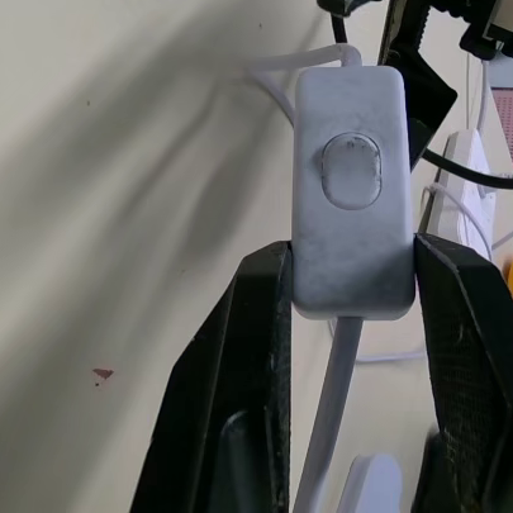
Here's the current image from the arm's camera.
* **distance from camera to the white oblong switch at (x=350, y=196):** 0.10 metres
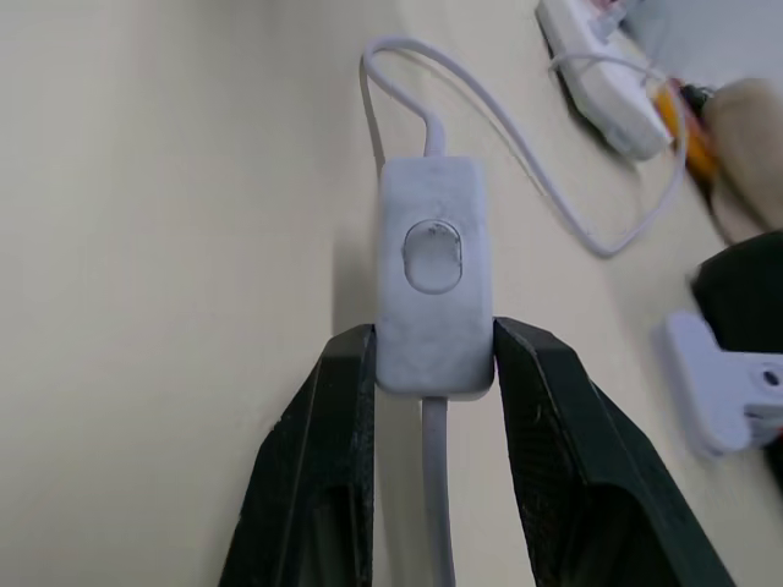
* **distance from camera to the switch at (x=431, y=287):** 0.10 metres
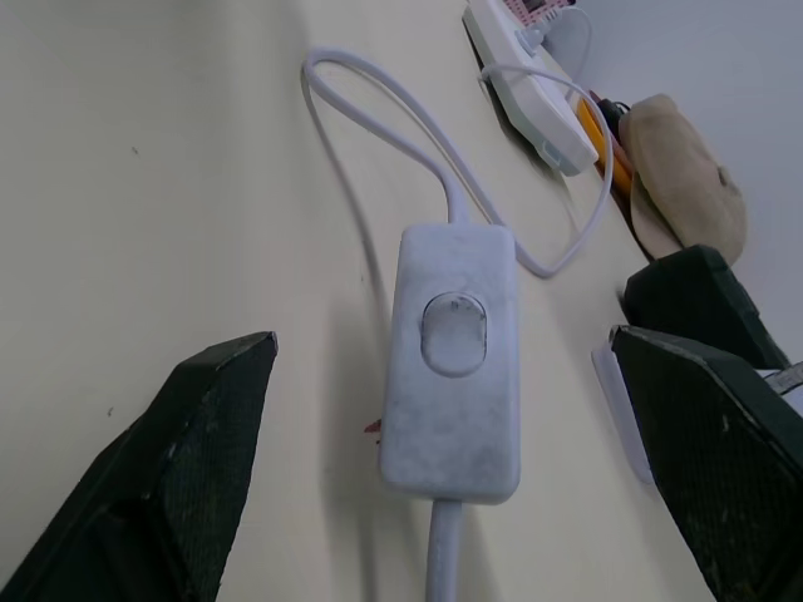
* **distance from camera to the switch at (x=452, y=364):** 0.10 metres
